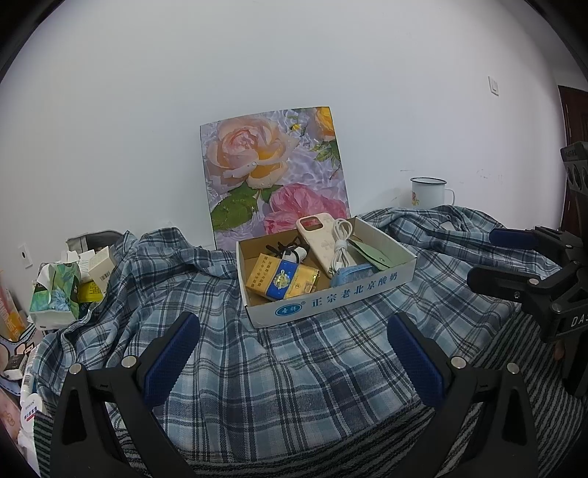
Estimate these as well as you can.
What depth does the camera see the point near 279,368 at (m)?
0.195 m
I want to know how far the white cardboard box near 331,298 is from the camera. (Unit: m)
0.265 m
Say the depth of the point at 386,63. (Unit: m)
0.460 m
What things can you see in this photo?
There is a plaid cloth, an open box of small items, a flower picture, a mug and some black gripper parts.
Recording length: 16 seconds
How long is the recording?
The recording is 16 seconds long.
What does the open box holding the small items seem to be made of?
It seems to be made of cardboard.
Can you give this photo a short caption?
An open box of odds and ends sits on a dark plaid cloth in front of a floral picture.
